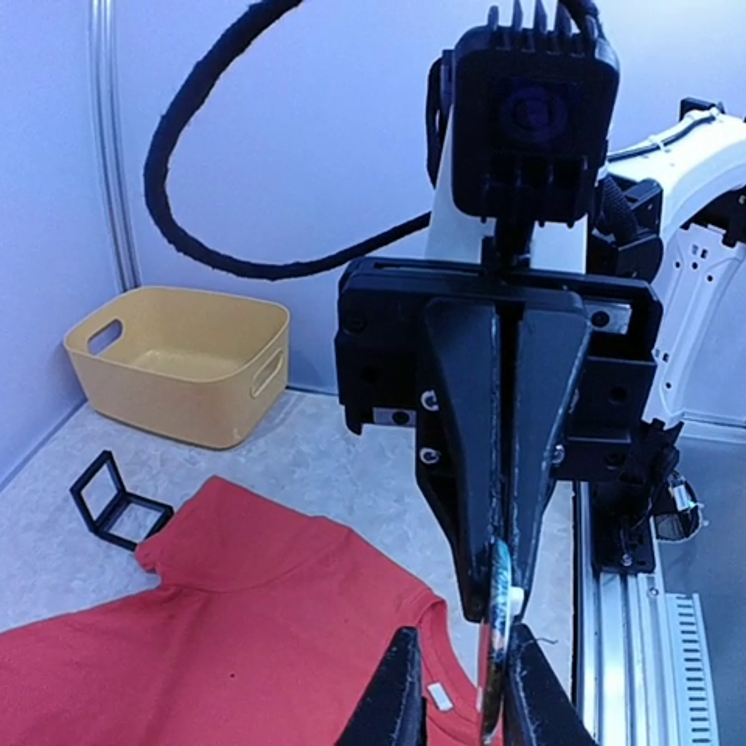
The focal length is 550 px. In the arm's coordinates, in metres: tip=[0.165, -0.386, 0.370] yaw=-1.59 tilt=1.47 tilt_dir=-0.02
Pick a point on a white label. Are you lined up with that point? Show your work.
White label: at (437, 690)
Going straight down, the gripper lands: below the image
Offset right in the image ≈ 0.007 m
Offset up in the image ≈ 0.155 m
Image right, in the arm's axes = (cos(yaw), sin(yaw)) = (cos(-1.59), sin(-1.59)) = (-0.019, -1.000)
Image up, in the arm's axes = (-sin(yaw), cos(yaw)) = (1.000, -0.019)
Move = offset right * image right + offset up * image up = 0.007 * (-0.019, -1.000) + 0.155 * (1.000, -0.019) = (0.155, -0.010) m
New position = tip + move = (0.165, -0.386) + (0.155, -0.010) = (0.320, -0.396) m
Distance to move = sqrt(0.155^2 + (-0.010)^2) = 0.155 m
Lined up (within 0.02 m)? 0.155 >= 0.02, so no
